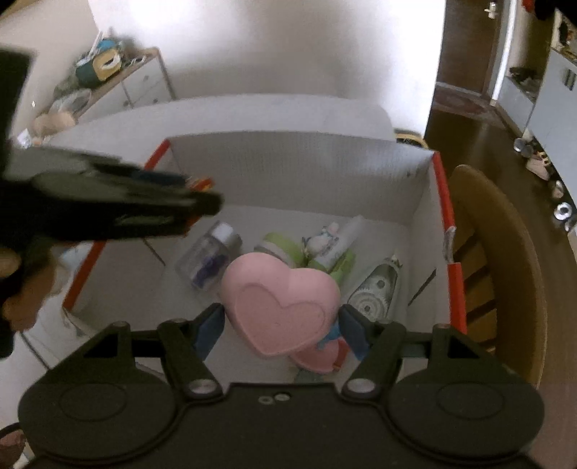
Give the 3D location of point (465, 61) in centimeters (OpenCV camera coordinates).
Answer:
(175.7, -177.5, 164.8)

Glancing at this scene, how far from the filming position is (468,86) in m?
1.86

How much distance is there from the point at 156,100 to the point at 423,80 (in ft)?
4.07

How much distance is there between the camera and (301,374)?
0.699 feet

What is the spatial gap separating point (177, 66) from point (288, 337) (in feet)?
4.62

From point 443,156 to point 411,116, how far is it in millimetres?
605

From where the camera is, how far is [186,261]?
0.898 feet

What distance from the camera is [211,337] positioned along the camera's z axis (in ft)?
0.35

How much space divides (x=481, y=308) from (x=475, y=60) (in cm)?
278.4

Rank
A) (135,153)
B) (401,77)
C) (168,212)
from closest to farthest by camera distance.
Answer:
(168,212) → (135,153) → (401,77)

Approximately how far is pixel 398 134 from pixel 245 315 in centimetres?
130.2

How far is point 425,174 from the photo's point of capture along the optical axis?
0.724 feet

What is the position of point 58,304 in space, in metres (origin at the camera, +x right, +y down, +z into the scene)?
(-0.327, 0.085, 0.284)

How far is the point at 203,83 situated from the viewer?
44.14 inches

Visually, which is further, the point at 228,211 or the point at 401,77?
the point at 401,77

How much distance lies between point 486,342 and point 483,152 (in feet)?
6.12

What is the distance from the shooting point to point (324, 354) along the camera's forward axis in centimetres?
20.7

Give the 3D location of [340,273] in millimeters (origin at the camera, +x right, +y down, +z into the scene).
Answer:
(55, 25, 248)

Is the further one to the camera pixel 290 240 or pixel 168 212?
pixel 290 240

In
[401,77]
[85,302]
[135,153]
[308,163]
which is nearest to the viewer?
[85,302]

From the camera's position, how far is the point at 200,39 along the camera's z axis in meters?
0.91

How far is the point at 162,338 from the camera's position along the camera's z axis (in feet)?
0.26

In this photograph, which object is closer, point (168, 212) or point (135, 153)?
point (168, 212)
